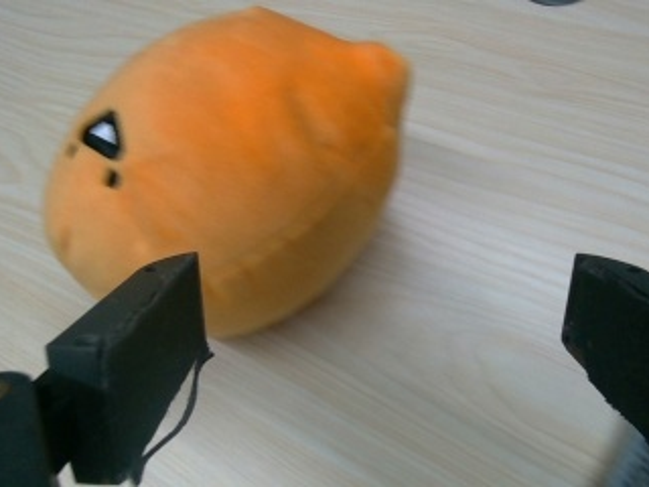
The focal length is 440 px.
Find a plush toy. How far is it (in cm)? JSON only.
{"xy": [228, 161], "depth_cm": 13.1}
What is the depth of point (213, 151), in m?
0.131
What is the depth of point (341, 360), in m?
0.197
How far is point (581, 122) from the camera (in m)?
0.241
